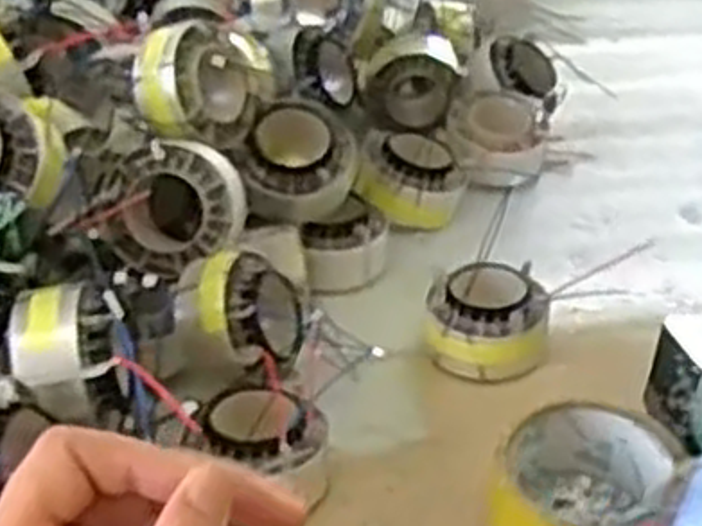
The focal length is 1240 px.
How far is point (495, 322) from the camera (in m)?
0.635
